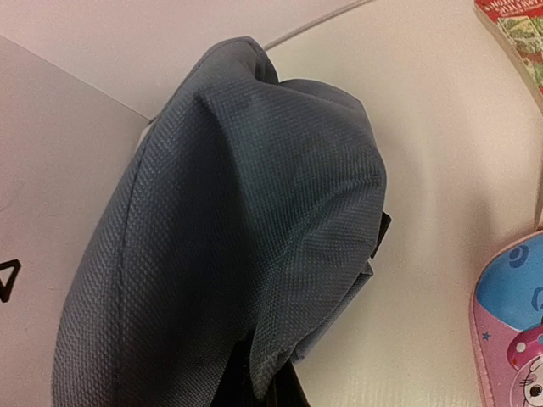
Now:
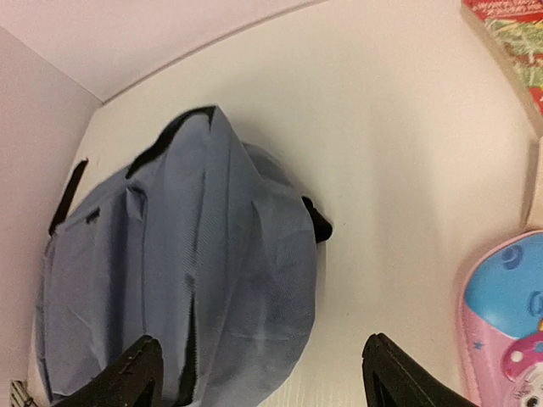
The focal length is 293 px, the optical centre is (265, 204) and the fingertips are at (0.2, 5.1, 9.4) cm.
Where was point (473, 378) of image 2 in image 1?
[483, 366]
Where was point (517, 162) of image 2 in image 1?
[533, 164]
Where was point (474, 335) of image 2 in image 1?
[483, 327]
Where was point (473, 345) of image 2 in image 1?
[482, 336]
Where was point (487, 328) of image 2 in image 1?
[494, 321]
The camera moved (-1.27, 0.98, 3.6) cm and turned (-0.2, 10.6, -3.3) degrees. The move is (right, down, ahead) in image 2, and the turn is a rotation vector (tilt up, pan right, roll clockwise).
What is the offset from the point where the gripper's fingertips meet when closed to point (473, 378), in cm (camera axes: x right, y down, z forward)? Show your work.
Match in image 1: (483, 366)
Lens distortion: large, but it has little effect on this depth
Without the rotation = (483, 366) rotated by (0.2, -10.6, 3.3) degrees = (400, 357)
Shift in x = 400 − 473 = -73 px
Pixels from centre = 400 − 265 = 135 px
Depth = (focal length × move right − pixels from centre × move ahead) ÷ shift = (293 × (-1.27) − 135 × 3.6) ÷ (-73) = (-372.11 − 486) ÷ (-73) = -858.11 ÷ (-73) = 11.8 cm
Right of the camera ≈ 12.0 cm
Down from the camera ≈ 10.1 cm
From the fingertips = (right, down, depth) − fingertips = (12.0, 10.1, 11.8) − (0.2, 5.1, 9.4) = (11.8, 5.0, 2.4) cm
Between the fingers? no
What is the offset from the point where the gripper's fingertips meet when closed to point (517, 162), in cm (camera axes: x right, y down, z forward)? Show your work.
Match in image 1: (533, 164)
Lens distortion: too large to triangulate
Estimated depth ≈ 17.1 cm
Right of the camera ≈ 20.0 cm
Down from the camera ≈ -3.3 cm
From the fingertips = (right, down, depth) − fingertips = (20.0, -3.3, 17.1) − (0.2, 5.1, 9.4) = (19.8, -8.4, 7.7) cm
Between the fingers? no
